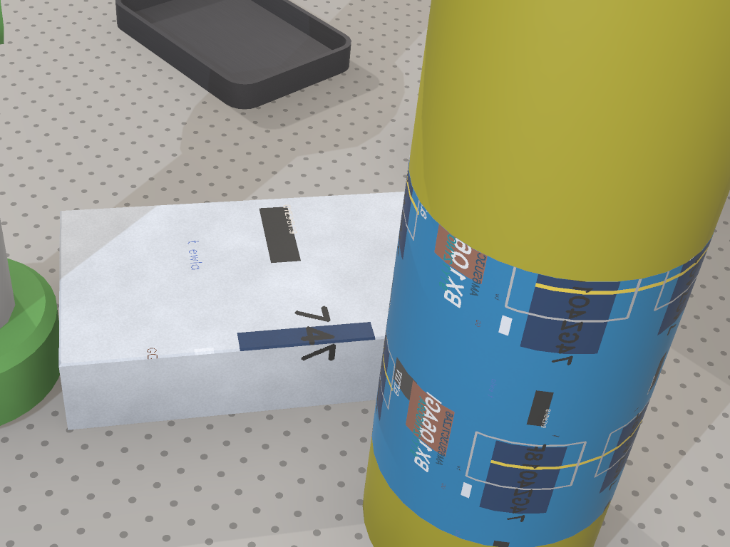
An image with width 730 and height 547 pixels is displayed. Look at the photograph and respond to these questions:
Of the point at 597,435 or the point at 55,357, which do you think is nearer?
the point at 597,435

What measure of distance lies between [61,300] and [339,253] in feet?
0.381

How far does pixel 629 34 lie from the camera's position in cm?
22.6

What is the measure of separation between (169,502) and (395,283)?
136 millimetres

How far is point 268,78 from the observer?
0.601 meters

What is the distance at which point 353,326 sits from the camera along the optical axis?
42.3 cm

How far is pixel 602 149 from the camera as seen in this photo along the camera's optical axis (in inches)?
9.66

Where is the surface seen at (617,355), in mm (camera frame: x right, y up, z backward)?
(69, -23, -292)

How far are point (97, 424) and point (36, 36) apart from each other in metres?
0.318

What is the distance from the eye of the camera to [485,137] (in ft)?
0.844

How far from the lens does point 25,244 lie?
499 millimetres

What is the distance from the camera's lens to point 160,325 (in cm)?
41.4

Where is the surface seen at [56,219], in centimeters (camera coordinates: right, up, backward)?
(-14.9, 2.6, -51.5)

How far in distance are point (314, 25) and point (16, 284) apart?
0.302 metres

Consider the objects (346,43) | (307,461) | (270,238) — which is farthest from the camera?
(346,43)

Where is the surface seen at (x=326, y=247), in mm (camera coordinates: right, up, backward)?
(-16, 11, -459)

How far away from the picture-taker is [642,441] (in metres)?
0.439

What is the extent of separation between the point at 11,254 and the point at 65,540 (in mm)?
164

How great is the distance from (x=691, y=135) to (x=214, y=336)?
0.722 feet

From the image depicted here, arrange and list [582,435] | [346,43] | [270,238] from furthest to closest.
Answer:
[346,43]
[270,238]
[582,435]

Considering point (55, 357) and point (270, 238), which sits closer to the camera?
point (55, 357)

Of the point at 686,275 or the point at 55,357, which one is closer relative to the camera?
the point at 686,275

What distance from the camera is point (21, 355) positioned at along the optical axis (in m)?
0.402
